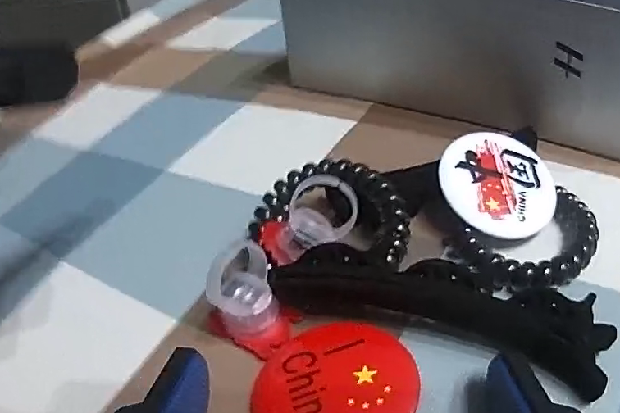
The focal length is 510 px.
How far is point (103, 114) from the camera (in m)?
0.270
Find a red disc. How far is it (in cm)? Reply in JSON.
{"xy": [335, 397], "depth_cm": 11.8}
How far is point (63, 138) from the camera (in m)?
0.254
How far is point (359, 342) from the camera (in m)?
0.130
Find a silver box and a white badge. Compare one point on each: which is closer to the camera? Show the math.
Silver box: at (503, 38), depth ~ 19.5 cm
White badge: at (499, 186), depth ~ 16.3 cm
Compare the depths: 16.3 < 19.5
Answer: white badge
